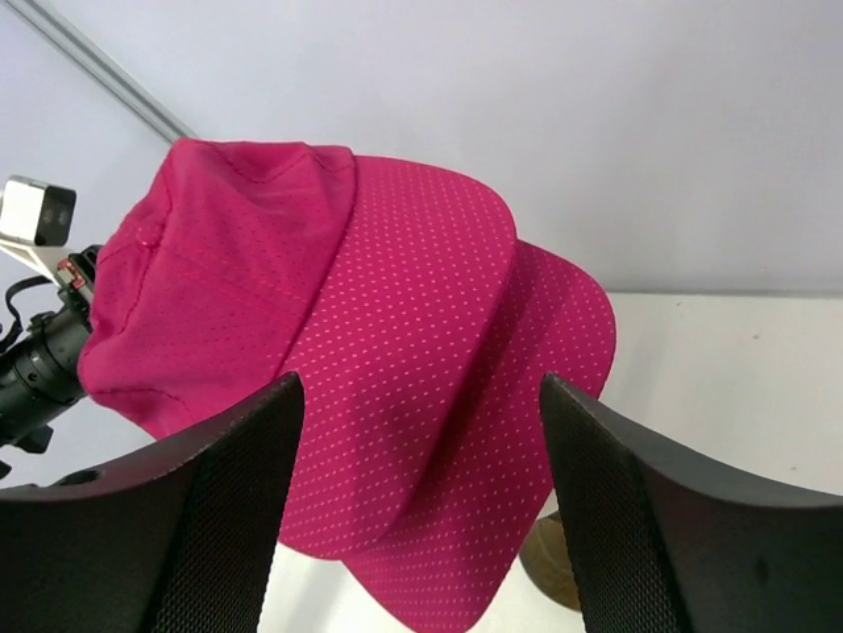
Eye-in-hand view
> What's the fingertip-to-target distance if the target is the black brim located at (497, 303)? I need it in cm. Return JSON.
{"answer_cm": null}
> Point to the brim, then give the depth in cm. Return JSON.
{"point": [422, 330], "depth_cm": 18.9}
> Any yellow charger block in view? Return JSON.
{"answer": false}
